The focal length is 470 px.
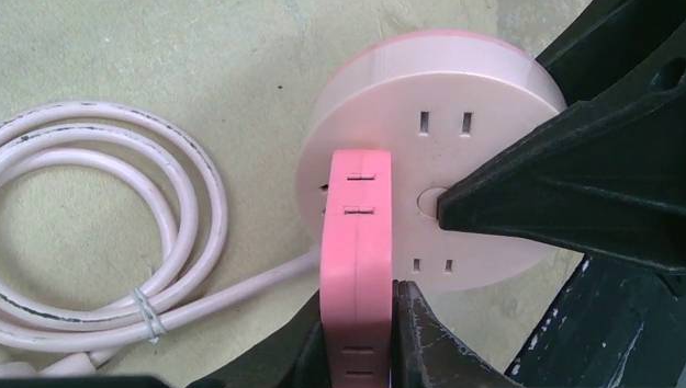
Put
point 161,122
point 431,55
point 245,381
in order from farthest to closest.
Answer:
point 161,122
point 431,55
point 245,381

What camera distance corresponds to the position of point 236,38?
0.805ft

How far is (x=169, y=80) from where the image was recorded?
22.9 centimetres

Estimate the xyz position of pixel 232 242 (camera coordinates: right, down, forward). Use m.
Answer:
(-0.050, 0.023, 0.224)

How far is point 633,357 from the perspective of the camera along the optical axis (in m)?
0.292

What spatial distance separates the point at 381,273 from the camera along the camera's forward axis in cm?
10.4

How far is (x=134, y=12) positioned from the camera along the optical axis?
0.230 m

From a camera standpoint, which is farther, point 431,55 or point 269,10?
point 269,10

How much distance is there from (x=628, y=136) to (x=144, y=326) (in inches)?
7.58

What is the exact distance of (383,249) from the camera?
106mm

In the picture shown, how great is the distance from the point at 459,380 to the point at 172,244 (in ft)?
0.542

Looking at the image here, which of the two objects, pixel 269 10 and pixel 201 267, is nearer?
pixel 201 267

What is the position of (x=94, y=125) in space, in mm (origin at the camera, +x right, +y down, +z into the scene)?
(-104, -29, 212)

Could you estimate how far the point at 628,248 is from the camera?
139 mm

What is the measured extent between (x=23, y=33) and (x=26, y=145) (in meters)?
0.049

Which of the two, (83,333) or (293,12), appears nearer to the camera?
(83,333)

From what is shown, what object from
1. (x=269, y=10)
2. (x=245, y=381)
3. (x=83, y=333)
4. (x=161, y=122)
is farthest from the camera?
(x=269, y=10)

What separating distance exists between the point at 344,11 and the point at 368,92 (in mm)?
158

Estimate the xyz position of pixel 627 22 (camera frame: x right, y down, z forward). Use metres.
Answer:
(0.090, -0.055, 0.141)

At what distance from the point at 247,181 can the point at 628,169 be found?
6.48 inches

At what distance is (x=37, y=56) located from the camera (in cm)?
21.2

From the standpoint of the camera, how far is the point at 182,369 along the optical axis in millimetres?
205
